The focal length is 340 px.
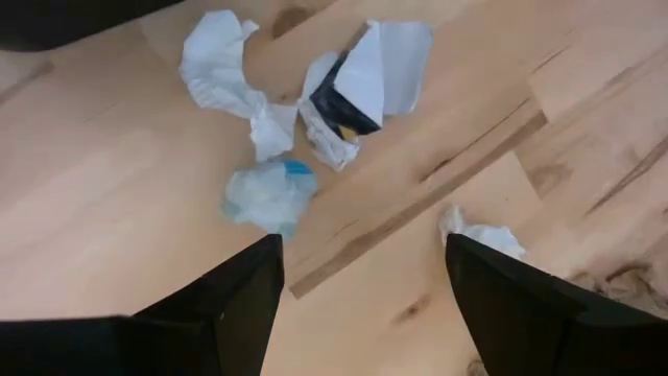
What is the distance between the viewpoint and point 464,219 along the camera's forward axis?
0.219 m

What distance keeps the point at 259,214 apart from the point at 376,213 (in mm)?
74

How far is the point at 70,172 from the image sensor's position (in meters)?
0.176

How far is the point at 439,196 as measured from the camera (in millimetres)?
215

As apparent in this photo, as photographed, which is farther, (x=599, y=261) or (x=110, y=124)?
(x=599, y=261)

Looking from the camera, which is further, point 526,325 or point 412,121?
point 412,121

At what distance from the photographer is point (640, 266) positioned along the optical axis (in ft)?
0.815

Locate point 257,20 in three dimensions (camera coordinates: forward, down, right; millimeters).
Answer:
(185, -94, -44)

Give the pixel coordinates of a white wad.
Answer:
[480, 235]

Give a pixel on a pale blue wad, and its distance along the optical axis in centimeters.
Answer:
(269, 196), 17.0 centimeters

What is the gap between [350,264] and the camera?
0.208 m

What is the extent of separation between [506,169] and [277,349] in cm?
18.5

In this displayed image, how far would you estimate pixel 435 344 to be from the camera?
224mm

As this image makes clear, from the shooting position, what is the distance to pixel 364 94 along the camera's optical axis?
17.2 centimetres

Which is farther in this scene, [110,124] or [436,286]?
[436,286]

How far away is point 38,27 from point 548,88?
293mm

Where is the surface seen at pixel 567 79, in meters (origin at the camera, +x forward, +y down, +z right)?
(0.223, -0.075, 0.153)

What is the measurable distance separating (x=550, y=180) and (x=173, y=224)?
0.241 m

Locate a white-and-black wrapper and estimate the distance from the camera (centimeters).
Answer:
(359,89), 17.0 centimeters

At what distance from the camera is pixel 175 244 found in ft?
0.620
